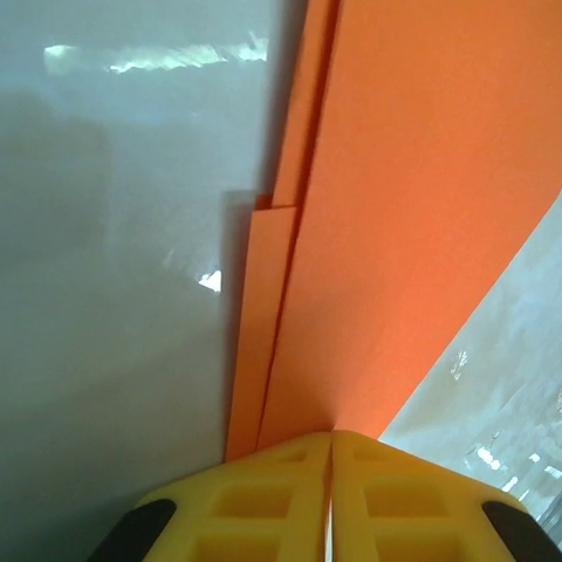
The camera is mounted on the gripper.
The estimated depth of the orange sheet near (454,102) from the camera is 0.080 m.
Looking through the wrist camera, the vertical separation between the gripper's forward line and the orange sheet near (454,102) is 0.065 m up.
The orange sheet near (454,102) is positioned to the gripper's right.
